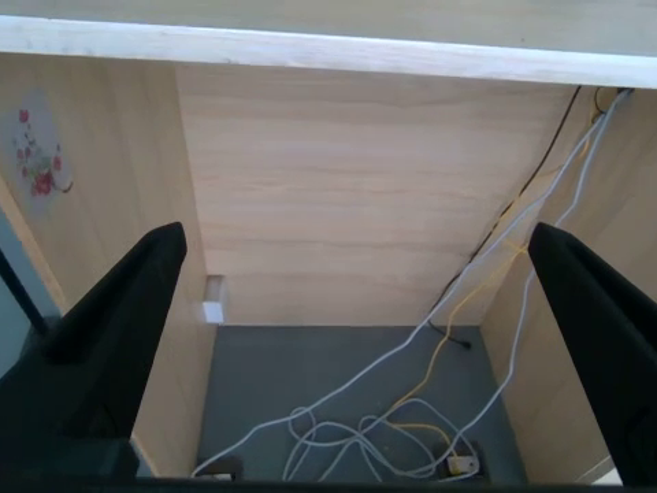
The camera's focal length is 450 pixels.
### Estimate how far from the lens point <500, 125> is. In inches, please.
It's 31.3 in away.

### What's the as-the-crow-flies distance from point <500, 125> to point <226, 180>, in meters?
Just about 0.500 m.

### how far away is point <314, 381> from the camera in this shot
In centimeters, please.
107.6 cm or so.

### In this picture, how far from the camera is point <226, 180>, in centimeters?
It's 83.3 cm away.

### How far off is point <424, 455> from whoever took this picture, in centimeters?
100.2 cm from the camera.

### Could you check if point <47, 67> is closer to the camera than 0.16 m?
no

